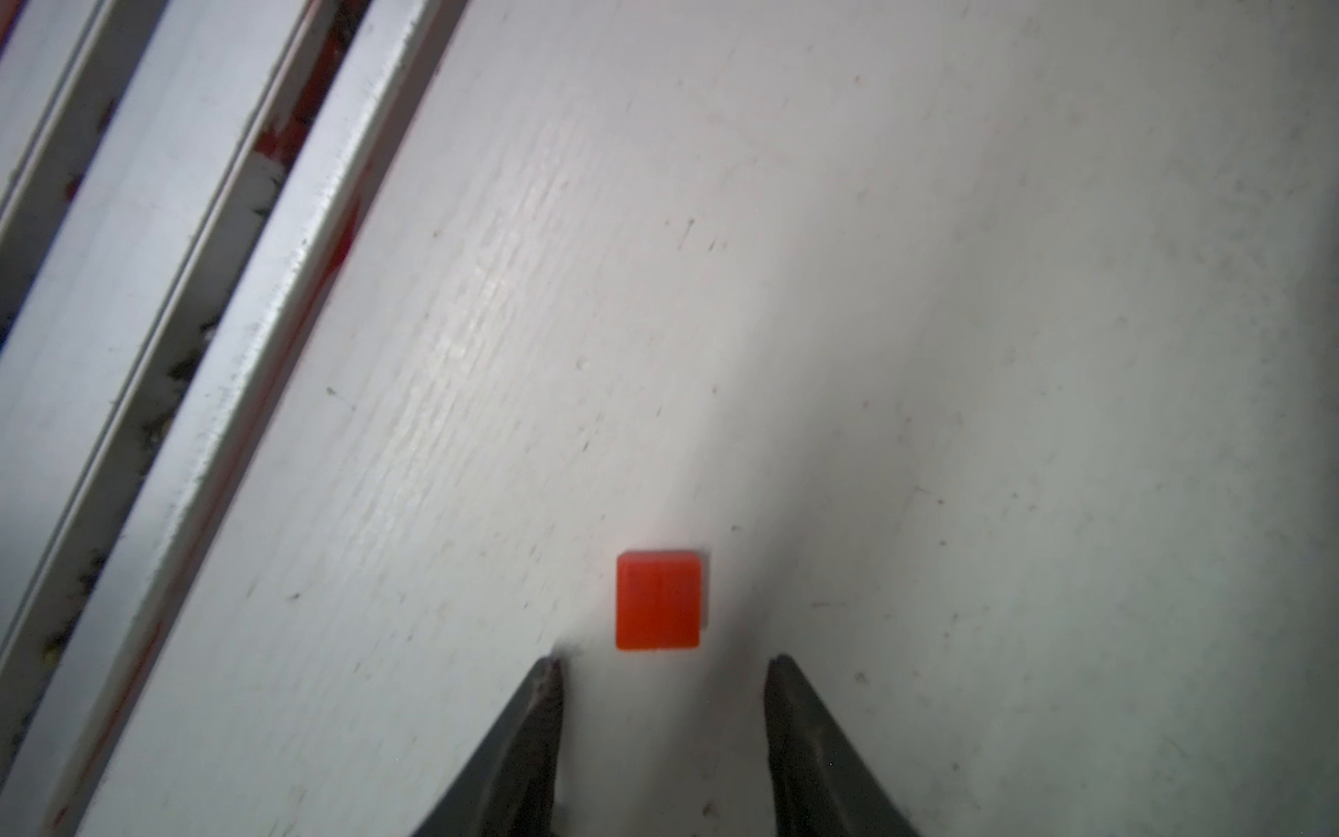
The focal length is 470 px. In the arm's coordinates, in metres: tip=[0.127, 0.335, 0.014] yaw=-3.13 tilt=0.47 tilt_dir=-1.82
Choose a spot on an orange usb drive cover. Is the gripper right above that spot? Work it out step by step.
Orange usb drive cover: pixel (657, 600)
Where the gripper would land: (664, 668)
Gap right in the image ≈ -0.002 m
Gap up in the image ≈ 0.015 m
Image right, in the arm's axes = (cos(yaw), sin(yaw)) = (cos(-3.13), sin(-3.13)) = (-1.000, -0.012)
Image up, in the arm's axes = (-sin(yaw), cos(yaw)) = (0.012, -1.000)
Move = gap right × image right + gap up × image up = -0.002 × (-1.000, -0.012) + 0.015 × (0.012, -1.000) = (0.002, -0.015) m
Target = tip + move = (0.127, 0.335) + (0.002, -0.015) = (0.129, 0.320) m
Distance to move = √(0.002² + (-0.015)²) = 0.015 m
Lined up (within 0.02 m)? 0.015 < 0.02, so yes
